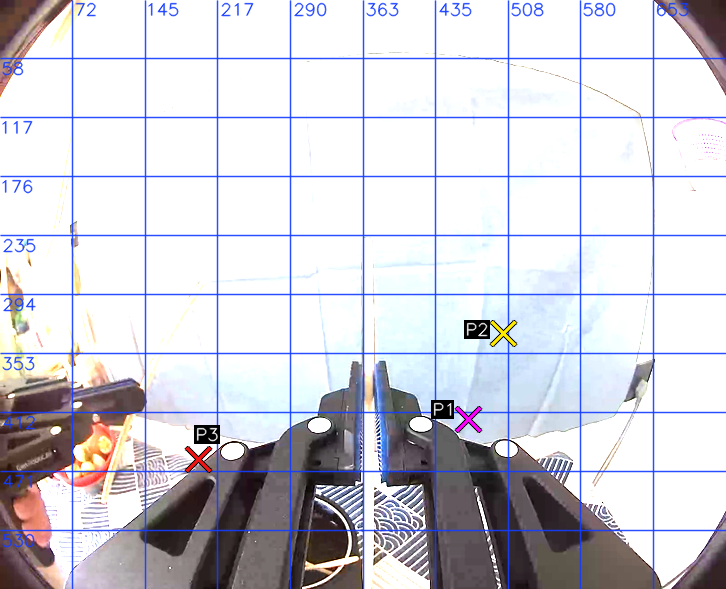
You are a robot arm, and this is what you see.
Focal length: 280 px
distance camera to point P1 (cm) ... 38.9
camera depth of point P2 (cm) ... 34.5
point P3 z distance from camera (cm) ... 38.9
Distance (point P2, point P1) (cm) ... 14.9
